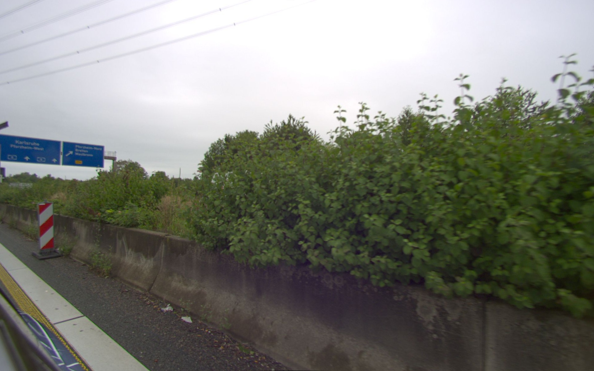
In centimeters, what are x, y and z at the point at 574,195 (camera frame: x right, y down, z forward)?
(155, 6, 170)

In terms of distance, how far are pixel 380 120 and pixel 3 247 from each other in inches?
402

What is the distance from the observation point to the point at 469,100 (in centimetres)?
252

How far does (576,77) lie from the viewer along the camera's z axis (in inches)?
69.9

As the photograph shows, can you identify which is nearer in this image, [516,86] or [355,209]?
[516,86]

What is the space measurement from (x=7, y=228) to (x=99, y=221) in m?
10.0

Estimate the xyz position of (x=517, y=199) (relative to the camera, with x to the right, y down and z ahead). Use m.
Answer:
(1.25, 0.08, 1.72)

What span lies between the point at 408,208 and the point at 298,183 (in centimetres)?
105

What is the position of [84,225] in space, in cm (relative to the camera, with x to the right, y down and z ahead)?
(-454, 87, 674)

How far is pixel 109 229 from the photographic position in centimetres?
572

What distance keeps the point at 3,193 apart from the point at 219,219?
16113 mm

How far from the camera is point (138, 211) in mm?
5441

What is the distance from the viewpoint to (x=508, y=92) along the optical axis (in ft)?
6.89

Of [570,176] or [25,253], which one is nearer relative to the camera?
[570,176]

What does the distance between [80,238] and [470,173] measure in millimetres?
7693

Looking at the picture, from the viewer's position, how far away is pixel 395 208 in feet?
7.01

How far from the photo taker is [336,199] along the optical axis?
8.45 ft

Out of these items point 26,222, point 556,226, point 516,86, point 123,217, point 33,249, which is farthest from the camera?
point 26,222

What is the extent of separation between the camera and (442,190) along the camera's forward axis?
1.98 metres

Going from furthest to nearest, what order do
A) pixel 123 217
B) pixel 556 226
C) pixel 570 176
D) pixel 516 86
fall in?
pixel 123 217 > pixel 516 86 > pixel 556 226 > pixel 570 176

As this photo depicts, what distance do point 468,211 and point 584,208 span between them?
56 cm

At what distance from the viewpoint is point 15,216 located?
12904 mm

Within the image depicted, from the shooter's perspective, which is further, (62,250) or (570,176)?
(62,250)
